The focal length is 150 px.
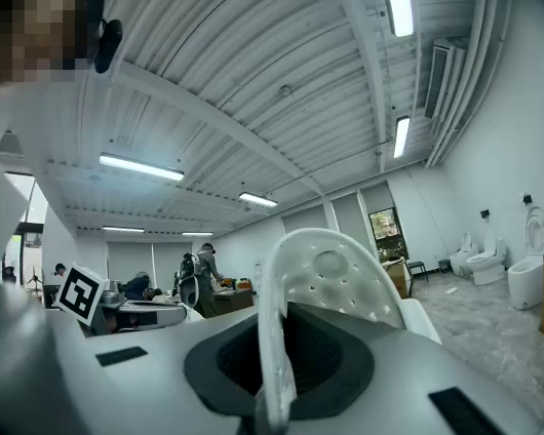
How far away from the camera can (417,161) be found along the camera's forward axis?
2.752m

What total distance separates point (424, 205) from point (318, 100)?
3498mm

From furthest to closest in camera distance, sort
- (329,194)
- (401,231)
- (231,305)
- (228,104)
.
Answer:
(329,194) → (401,231) → (231,305) → (228,104)

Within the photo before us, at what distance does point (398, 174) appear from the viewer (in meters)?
3.261

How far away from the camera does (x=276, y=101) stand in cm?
163.5

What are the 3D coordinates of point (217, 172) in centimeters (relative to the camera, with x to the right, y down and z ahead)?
(-104.8, -85.5, 285.2)

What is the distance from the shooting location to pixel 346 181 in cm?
388.5

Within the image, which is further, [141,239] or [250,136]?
[141,239]

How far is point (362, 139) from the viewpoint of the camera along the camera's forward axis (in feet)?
7.924

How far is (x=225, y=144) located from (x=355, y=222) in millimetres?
3714

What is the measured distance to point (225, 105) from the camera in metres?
1.580

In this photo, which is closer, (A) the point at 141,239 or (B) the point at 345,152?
(B) the point at 345,152

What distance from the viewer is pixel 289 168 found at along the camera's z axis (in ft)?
9.454

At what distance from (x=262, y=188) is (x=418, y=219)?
3.951 metres

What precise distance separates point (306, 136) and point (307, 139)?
0.058 meters

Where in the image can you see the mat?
(331, 269)

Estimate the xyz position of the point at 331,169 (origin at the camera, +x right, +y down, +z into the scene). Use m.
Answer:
(1.366, -1.133, 3.410)

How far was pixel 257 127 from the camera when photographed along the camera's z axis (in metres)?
2.004
